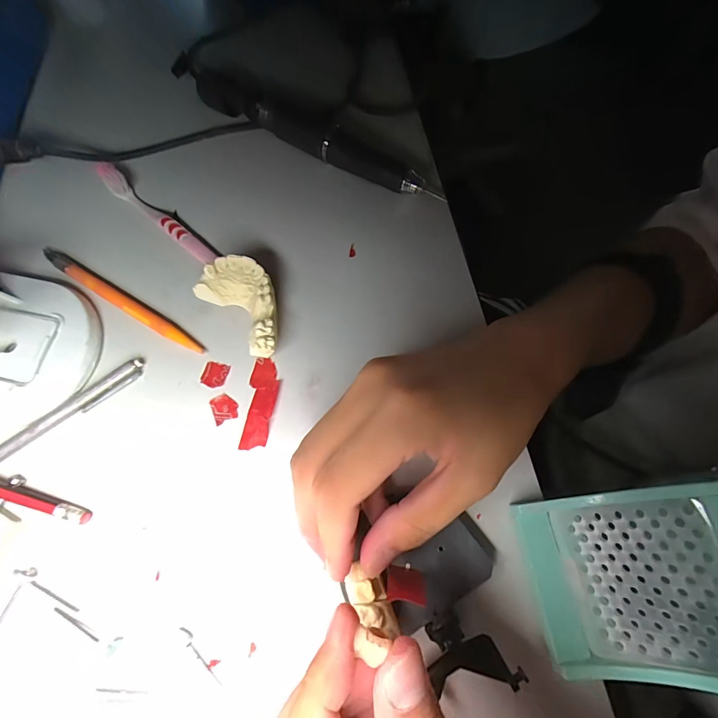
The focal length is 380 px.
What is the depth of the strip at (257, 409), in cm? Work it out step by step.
Edge pixels: (269, 358), (253, 448)
Physical size parallel to the image plane ~ 5.5 cm
Size in pixels = sqrt((269 - 253)**2 + (448 - 358)**2) = 91 px
Distance = focal length * physical size / size in pixels = 380 * 5.5 / 91 = 23.0 cm
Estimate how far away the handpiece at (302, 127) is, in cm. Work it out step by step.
Edge pixels: (195, 79), (445, 199)
Physical size parallel to the image plane ~ 20.6 cm
Size in pixels = sqrt((445 - 195)**2 + (199 - 79)**2) = 277 px
Distance = focal length * physical size / size in pixels = 380 * 20.6 / 277 = 28.3 cm
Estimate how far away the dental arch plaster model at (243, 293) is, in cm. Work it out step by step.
Edge pixels: (203, 267), (276, 344)
Physical size parallel to the image plane ~ 6.6 cm
Size in pixels = sqrt((276 - 203)**2 + (344 - 267)**2) = 106 px
Distance = focal length * physical size / size in pixels = 380 * 6.6 / 106 = 23.7 cm
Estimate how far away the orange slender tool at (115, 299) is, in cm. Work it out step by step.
Edge pixels: (43, 250), (204, 353)
Physical size parallel to the image plane ~ 12.6 cm
Size in pixels = sqrt((204 - 43)**2 + (353 - 250)**2) = 191 px
Distance = focal length * physical size / size in pixels = 380 * 12.6 / 191 = 25.1 cm
